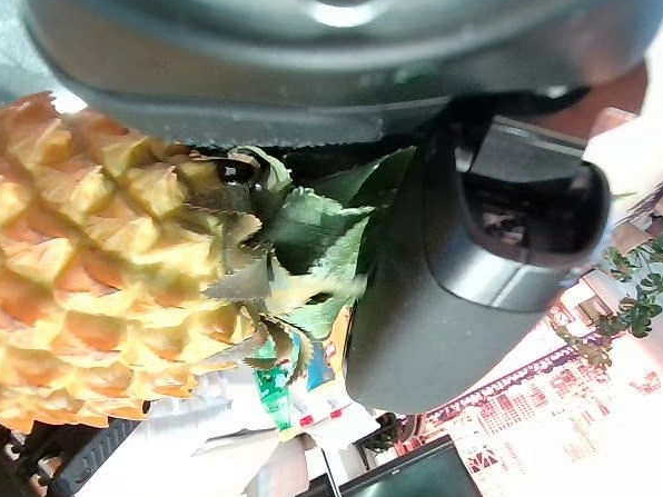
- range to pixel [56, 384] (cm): 8.5
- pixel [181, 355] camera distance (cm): 8.5
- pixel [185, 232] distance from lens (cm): 7.6
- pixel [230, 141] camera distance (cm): 6.0
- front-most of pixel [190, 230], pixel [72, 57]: pixel [72, 57]
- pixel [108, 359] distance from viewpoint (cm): 8.0
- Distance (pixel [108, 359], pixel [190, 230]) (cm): 3.7
